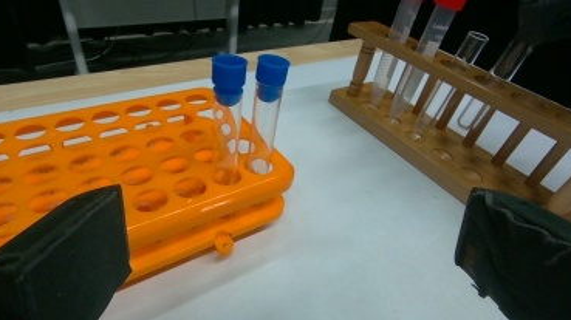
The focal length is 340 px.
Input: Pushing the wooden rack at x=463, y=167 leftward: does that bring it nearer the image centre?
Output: yes
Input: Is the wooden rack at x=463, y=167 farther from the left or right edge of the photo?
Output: left
